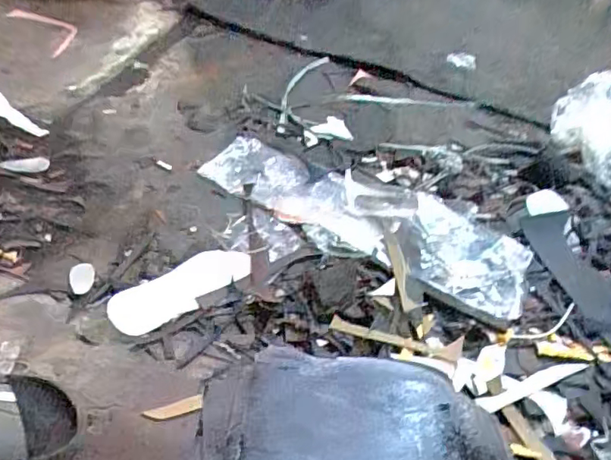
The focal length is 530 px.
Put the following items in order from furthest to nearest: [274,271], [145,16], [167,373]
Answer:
[145,16] > [274,271] > [167,373]

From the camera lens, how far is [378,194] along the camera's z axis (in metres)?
0.912

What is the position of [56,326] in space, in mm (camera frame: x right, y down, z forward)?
(-309, 119, 664)

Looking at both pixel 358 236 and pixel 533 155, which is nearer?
pixel 358 236

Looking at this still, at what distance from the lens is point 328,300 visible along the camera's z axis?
2.498 ft

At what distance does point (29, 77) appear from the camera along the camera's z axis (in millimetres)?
1113

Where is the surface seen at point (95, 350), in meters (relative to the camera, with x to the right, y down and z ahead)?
(-0.252, 0.144, 0.640)

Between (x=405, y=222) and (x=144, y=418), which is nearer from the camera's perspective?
(x=144, y=418)

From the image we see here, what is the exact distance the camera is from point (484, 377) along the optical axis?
0.688 meters

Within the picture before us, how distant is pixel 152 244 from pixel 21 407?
1.089 feet

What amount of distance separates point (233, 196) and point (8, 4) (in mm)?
843

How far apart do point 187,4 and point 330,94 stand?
20.26 inches

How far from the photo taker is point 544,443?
636mm

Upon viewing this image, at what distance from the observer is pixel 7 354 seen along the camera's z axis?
0.602 metres

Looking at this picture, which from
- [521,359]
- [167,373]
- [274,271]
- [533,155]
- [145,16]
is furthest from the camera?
[145,16]

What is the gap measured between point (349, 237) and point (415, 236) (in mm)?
100

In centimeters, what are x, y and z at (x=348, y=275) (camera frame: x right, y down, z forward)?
(6.3, 6.8, 79.1)

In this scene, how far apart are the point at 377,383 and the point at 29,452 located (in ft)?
1.108

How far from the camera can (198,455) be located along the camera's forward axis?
448mm

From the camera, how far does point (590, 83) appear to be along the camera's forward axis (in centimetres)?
101.1

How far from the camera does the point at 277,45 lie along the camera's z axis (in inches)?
47.04

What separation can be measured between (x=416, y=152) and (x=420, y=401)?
1.857ft

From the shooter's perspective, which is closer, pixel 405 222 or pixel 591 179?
pixel 405 222
